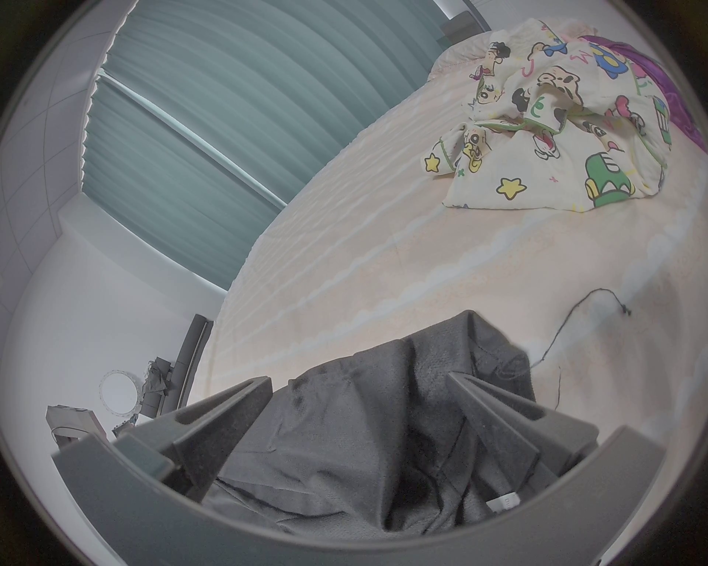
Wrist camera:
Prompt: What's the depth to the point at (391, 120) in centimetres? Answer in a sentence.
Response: Measured from the camera, the point at (391, 120) is 54.7 cm away.

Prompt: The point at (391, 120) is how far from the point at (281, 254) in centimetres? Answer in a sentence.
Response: As the crow flies, the point at (281, 254) to the point at (391, 120) is 60.1 cm.

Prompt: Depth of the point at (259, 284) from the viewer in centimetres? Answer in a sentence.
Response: From the viewpoint of this photo, the point at (259, 284) is 54.9 cm away.

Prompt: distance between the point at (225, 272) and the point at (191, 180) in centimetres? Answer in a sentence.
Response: Measured point to point, the point at (225, 272) and the point at (191, 180) are 112.2 cm apart.

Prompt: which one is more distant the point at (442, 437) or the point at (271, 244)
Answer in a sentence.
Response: Of the point at (442, 437) and the point at (271, 244), the one farther from the camera is the point at (271, 244).

